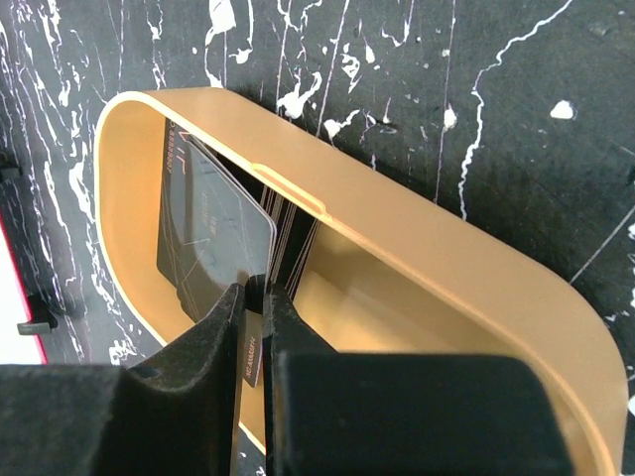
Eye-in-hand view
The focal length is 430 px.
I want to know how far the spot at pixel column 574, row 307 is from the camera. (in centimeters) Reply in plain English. 10.6 cm from the camera.
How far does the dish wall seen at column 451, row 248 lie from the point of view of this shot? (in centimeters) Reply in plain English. It's about 10.8 cm away.
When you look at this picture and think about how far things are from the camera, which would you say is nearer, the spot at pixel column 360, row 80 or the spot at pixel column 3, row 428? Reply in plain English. It's the spot at pixel column 3, row 428.
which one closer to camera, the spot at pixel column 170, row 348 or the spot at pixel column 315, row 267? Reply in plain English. The spot at pixel column 170, row 348 is closer to the camera.
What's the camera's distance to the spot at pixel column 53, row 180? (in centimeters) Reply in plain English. Around 31.1 cm.
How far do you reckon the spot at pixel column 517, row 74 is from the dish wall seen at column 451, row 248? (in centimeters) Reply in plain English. I'd say 4.6 cm.
